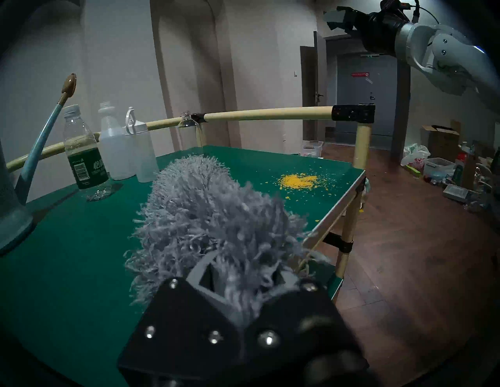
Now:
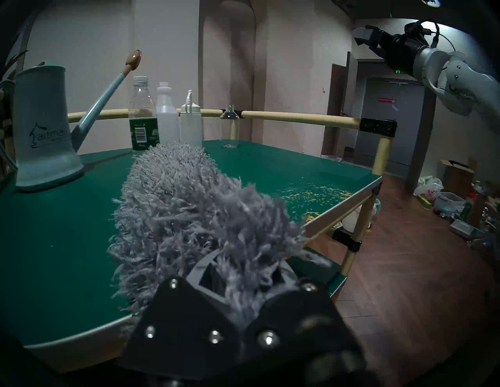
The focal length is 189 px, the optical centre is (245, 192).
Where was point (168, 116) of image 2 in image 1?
[116, 139]
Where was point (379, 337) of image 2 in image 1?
[388, 322]
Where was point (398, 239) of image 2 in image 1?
[392, 214]
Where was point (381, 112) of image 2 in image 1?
[356, 87]
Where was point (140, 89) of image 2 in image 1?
[72, 120]
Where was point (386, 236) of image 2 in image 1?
[380, 214]
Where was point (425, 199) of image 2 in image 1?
[413, 168]
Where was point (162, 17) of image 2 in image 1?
[112, 28]
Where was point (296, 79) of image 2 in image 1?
[264, 68]
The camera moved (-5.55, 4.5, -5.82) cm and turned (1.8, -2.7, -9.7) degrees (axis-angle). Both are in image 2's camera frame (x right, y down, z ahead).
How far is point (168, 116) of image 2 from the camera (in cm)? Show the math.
Match in image 1: (116, 139)
Lens distortion: too large to triangulate
Estimated depth ≈ 48.3 cm
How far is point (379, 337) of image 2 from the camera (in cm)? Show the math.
Match in image 1: (388, 322)
Lens distortion: too large to triangulate
Estimated depth ≈ 72.9 cm
